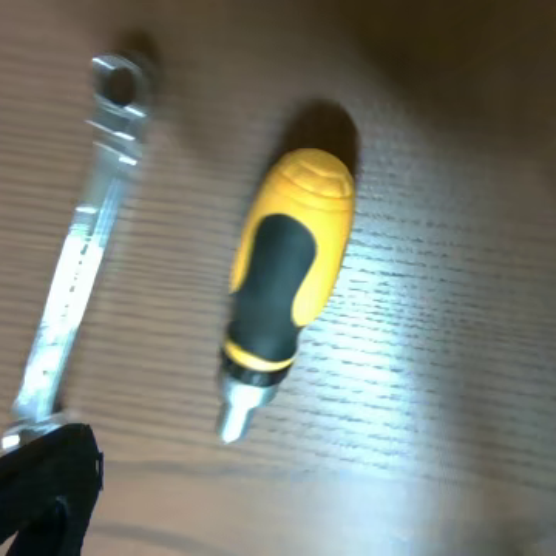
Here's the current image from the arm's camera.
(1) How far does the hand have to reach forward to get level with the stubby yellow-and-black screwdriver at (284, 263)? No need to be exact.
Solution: 55 mm
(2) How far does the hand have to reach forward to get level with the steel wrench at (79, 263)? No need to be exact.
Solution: 84 mm
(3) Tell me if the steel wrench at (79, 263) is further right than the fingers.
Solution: no
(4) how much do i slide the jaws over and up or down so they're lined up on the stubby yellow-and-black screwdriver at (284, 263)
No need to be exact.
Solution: 15 mm left; 15 mm up
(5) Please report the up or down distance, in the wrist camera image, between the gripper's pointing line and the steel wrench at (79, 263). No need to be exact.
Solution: 2 mm up
